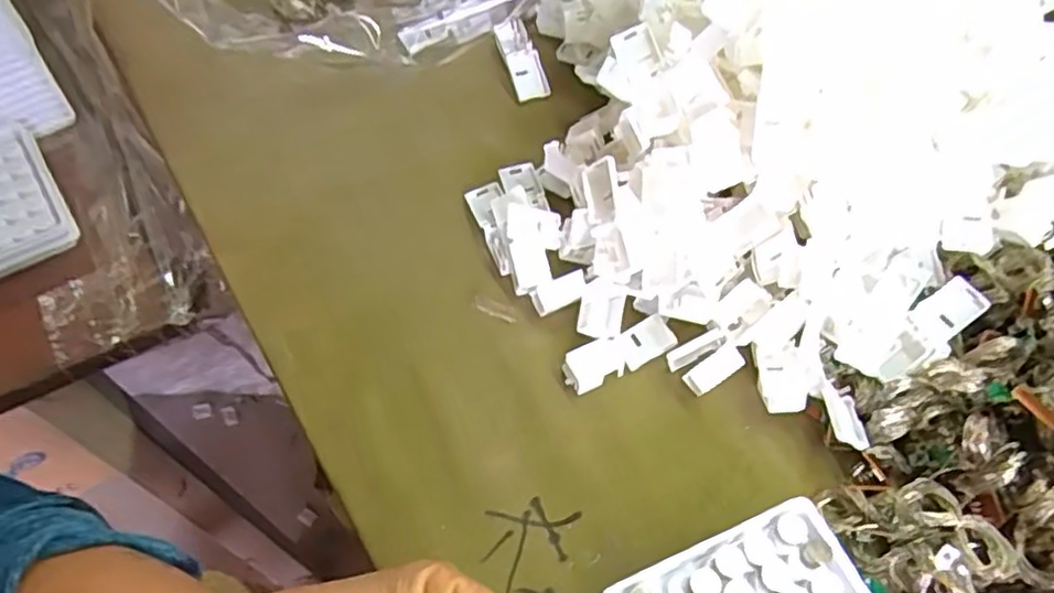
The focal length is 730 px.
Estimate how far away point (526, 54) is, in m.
0.426
